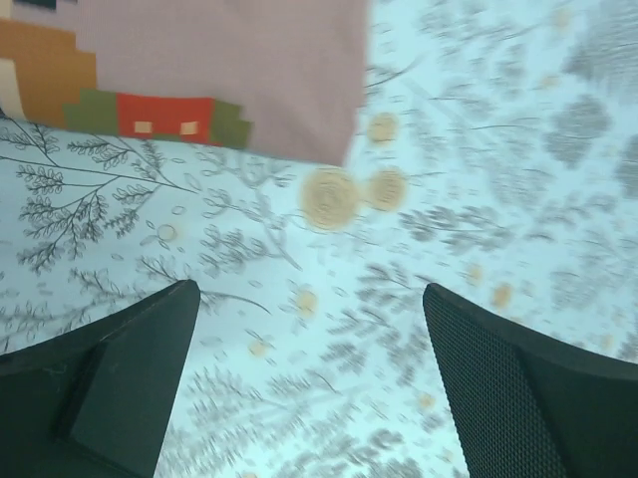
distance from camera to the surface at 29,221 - 0.185 m.
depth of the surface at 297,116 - 0.201 m.
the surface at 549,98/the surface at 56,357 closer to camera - The surface at 56,357.
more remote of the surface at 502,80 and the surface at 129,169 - The surface at 502,80.
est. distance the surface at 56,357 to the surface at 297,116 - 0.159 m.
